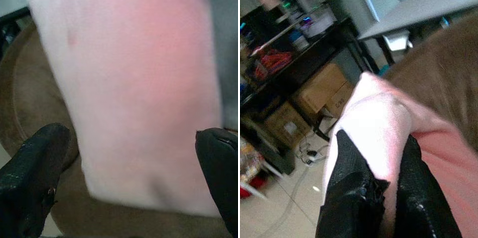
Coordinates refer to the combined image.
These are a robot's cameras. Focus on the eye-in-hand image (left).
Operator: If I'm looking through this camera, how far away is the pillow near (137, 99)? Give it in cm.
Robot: 23.7 cm.
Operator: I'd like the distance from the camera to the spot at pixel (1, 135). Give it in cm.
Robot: 51.3 cm.
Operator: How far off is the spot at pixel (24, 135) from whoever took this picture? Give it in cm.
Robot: 51.4 cm.
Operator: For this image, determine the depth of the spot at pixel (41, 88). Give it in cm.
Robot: 55.6 cm.
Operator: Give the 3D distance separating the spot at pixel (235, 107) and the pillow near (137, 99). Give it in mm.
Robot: 347 mm.
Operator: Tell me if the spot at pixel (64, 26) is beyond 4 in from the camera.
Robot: Yes.
